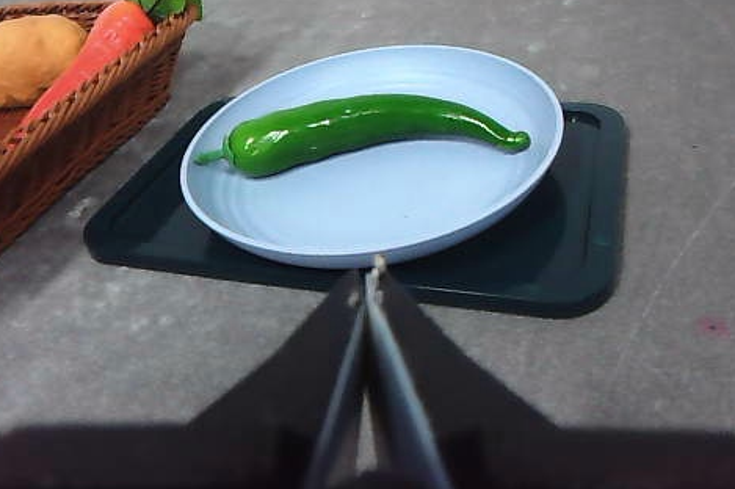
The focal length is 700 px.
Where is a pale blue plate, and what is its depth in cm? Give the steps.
Location: (401, 201)
Endpoints: (184, 193), (561, 122)
Size in pixels = √((561 − 184)² + (193 − 122)²) = 384 px
Physical size ≈ 18.6 cm
Distance from the camera = focal length × physical size / size in pixels = 700 × 18.6 / 384 = 33.9 cm
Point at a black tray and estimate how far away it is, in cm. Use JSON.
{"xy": [547, 260], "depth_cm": 30.1}
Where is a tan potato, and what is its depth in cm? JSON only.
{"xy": [18, 57], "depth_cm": 46.9}
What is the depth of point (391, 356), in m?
0.097
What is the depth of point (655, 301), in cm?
27.8
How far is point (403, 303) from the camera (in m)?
0.113
